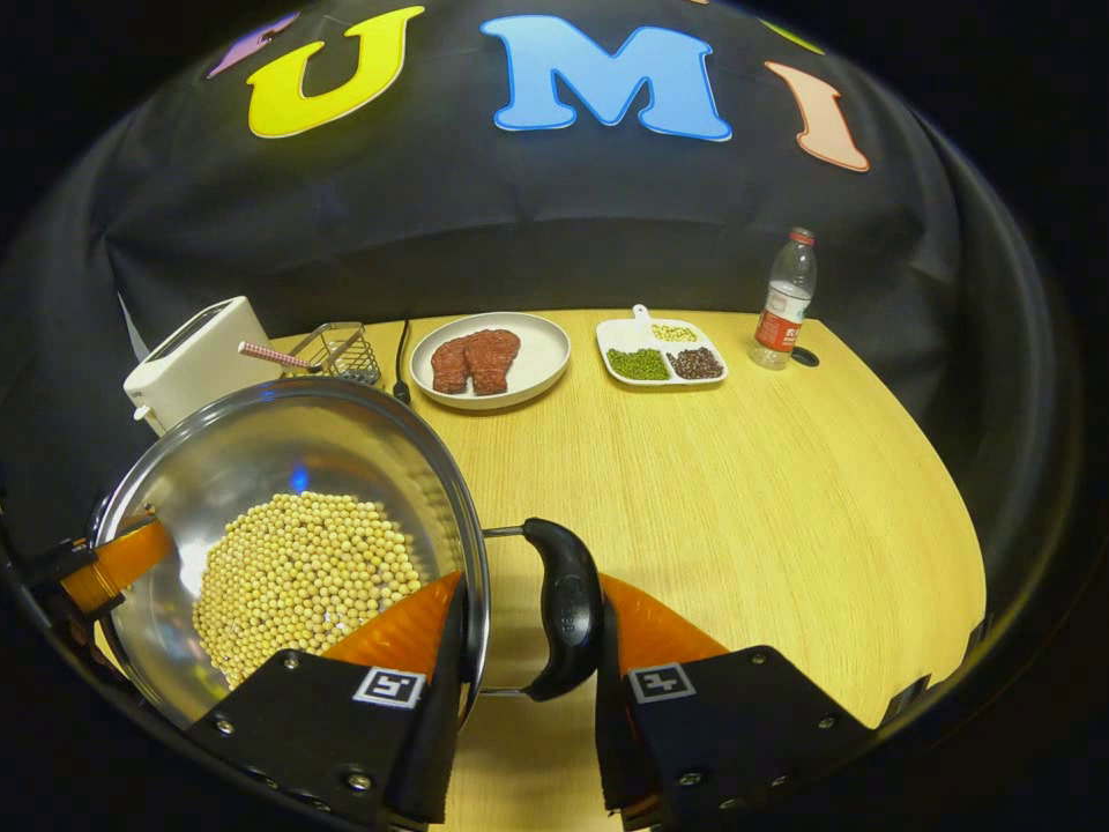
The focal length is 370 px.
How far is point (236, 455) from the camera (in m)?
0.20
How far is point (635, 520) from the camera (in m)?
0.30
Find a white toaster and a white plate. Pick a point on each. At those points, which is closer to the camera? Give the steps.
White toaster: at (220, 368), depth ≈ 36.0 cm
White plate: at (538, 365), depth ≈ 47.0 cm
Comparison: 36.0 < 47.0
Closer: white toaster
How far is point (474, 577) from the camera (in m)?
0.12
